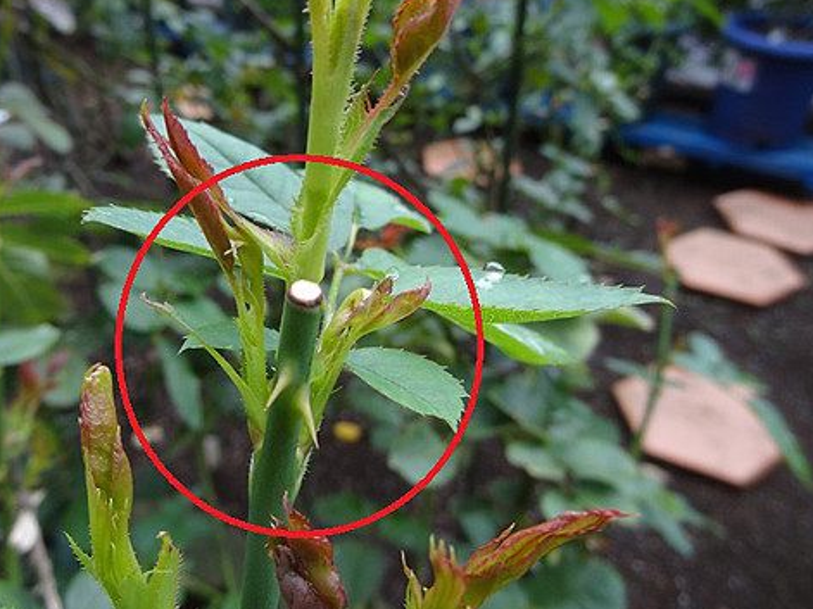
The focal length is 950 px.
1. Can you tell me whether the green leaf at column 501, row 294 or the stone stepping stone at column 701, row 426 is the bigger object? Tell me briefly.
I'd go with the stone stepping stone.
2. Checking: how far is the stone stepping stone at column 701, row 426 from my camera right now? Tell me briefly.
101.6cm, roughly.
